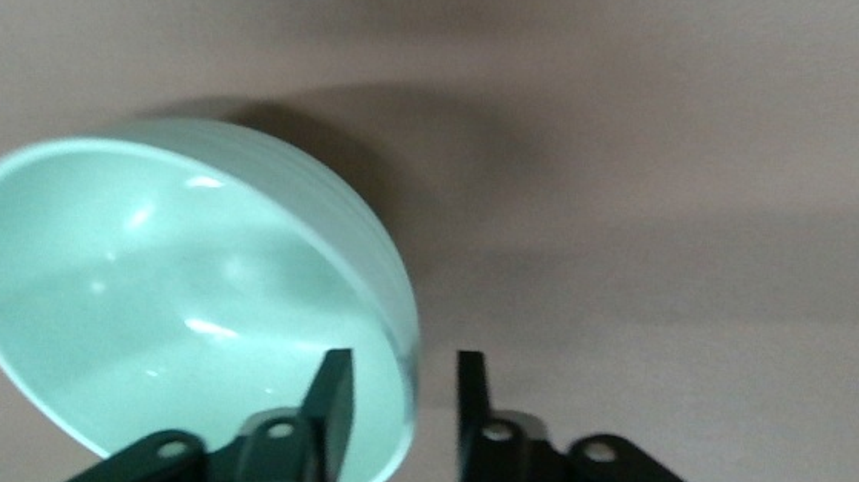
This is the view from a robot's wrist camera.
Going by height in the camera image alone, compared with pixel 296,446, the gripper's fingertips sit higher.
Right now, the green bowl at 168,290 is 10 centimetres from the gripper tips.
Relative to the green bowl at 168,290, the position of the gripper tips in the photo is lower.
